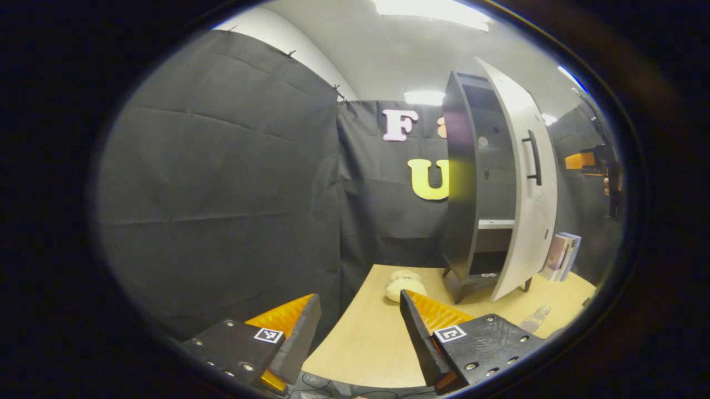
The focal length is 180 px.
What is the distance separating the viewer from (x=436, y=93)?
2565 millimetres

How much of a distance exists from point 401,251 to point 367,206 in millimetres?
444

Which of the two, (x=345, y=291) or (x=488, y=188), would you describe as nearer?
(x=488, y=188)

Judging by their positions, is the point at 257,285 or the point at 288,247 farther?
the point at 288,247

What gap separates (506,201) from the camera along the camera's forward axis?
656 millimetres

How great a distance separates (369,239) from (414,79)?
10.385 feet

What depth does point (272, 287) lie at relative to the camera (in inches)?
26.42

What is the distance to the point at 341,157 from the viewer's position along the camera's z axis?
134.5 centimetres

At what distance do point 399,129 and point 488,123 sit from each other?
807 mm

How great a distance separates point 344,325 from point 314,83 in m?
1.596

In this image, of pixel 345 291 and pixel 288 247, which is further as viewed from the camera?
pixel 345 291

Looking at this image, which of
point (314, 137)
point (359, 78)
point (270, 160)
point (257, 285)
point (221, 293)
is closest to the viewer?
point (221, 293)

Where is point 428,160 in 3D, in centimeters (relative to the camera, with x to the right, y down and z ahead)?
(56.9, -35.3, 126.3)

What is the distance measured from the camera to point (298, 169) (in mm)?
931

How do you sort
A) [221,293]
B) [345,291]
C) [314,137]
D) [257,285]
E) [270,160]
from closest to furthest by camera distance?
[221,293] < [257,285] < [270,160] < [314,137] < [345,291]

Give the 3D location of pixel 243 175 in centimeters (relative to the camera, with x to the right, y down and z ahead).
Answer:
(-44.9, -11.5, 60.6)

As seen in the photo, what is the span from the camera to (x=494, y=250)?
2.132 ft

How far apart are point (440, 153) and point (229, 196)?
1.428 metres

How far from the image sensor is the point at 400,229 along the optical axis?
3.935 ft

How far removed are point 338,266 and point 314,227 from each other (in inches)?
17.19

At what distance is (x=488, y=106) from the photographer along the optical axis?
23.39 inches

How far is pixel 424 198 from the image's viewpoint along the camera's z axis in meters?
1.216

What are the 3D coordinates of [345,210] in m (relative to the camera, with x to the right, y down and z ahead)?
(-0.069, 0.077, 1.286)
